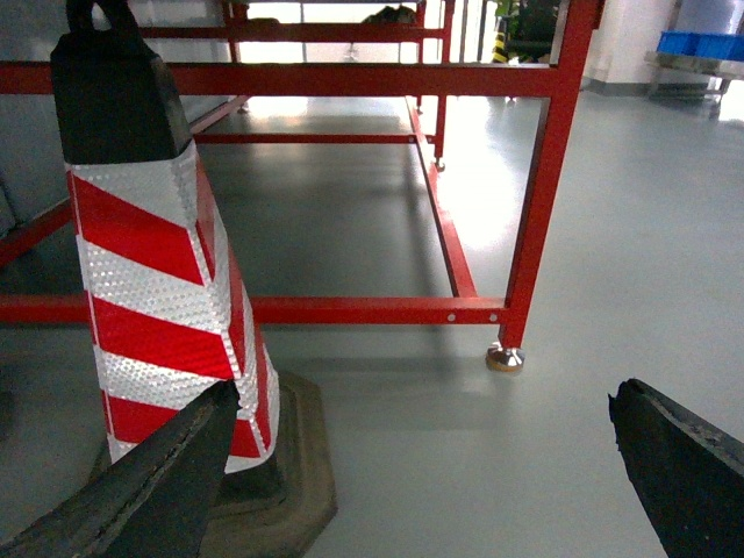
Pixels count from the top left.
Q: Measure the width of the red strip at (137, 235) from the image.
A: 5 cm
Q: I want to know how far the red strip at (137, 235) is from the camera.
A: 47 cm
